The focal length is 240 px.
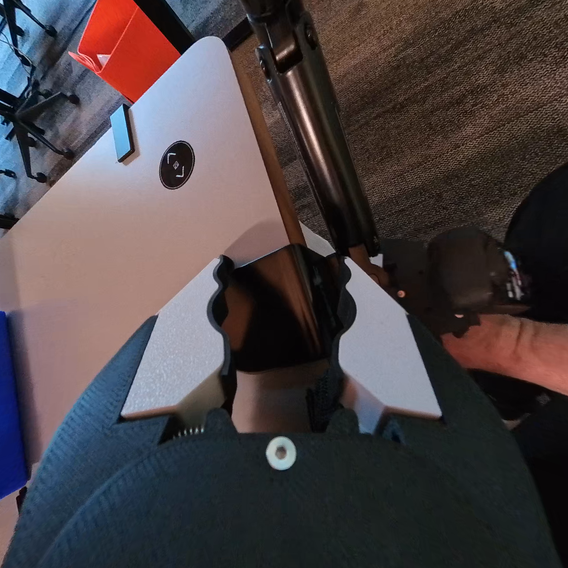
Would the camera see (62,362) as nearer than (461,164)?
Yes

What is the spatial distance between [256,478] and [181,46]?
5.035 ft

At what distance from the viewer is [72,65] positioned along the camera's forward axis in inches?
68.67

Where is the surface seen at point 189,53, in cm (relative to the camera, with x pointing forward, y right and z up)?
(17.4, -6.8, 16.5)

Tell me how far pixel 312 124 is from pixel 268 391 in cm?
13.9

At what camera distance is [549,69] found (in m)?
0.66

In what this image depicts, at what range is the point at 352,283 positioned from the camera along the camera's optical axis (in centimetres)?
10.9

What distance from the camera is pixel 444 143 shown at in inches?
29.79

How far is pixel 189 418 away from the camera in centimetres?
6.4

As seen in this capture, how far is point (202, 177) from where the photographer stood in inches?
6.45

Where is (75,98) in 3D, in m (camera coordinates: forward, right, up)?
(1.652, -1.418, 1.259)

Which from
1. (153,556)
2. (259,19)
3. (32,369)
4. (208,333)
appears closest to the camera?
(153,556)

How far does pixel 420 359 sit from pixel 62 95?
99.09 inches

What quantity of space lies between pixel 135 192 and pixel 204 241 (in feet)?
0.28

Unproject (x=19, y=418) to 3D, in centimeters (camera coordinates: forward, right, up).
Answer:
(25.3, -27.8, -14.1)

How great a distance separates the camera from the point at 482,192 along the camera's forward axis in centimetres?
71.1

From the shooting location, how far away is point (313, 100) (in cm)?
11.1

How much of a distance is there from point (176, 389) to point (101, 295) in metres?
0.19

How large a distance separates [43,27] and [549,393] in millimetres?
3333

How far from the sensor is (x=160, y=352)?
0.08 meters

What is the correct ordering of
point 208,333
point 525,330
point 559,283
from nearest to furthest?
1. point 208,333
2. point 525,330
3. point 559,283

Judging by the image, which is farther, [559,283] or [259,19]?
[559,283]

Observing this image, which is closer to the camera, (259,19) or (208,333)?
(208,333)
